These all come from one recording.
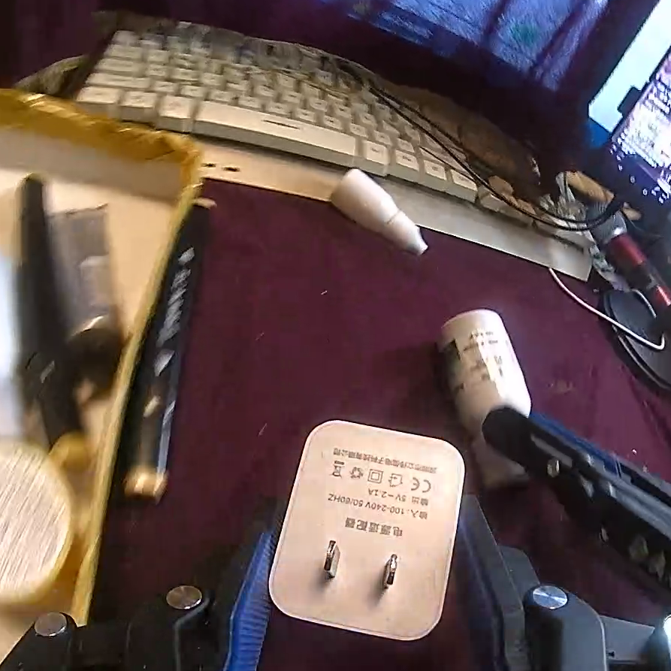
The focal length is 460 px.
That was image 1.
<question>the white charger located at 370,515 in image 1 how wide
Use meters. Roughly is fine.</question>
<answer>0.04</answer>
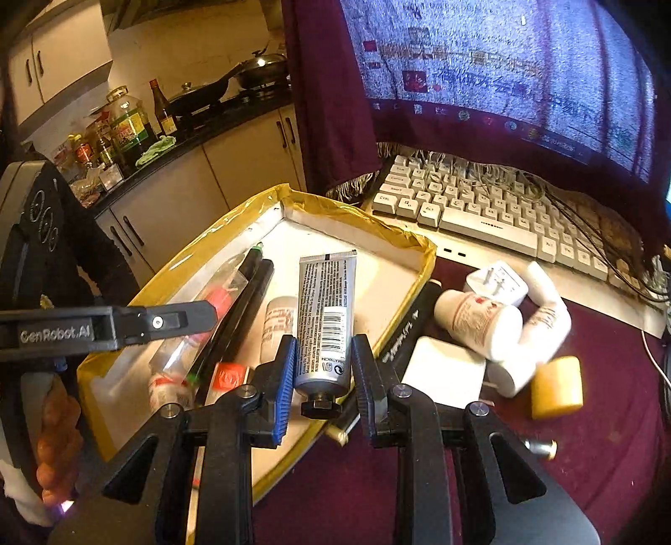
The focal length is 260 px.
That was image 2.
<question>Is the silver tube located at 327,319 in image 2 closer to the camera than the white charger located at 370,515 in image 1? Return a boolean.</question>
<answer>False</answer>
